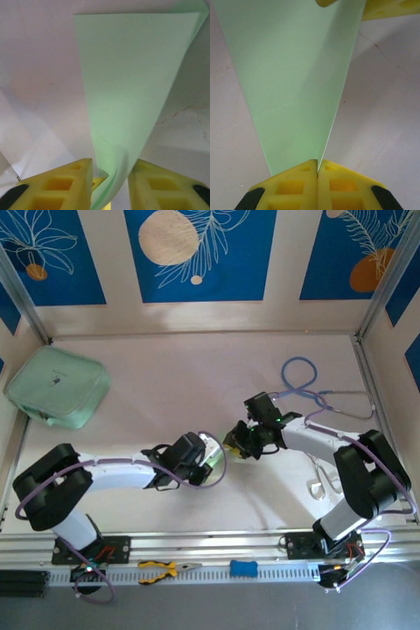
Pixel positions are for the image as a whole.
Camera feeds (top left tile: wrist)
the sheet at pixel (130, 74) depth estimate (centimeters): 11
in-plane offset from the tool axis to the sheet at pixel (130, 74) (centimeters; use signs: + is right and down): (1, -4)
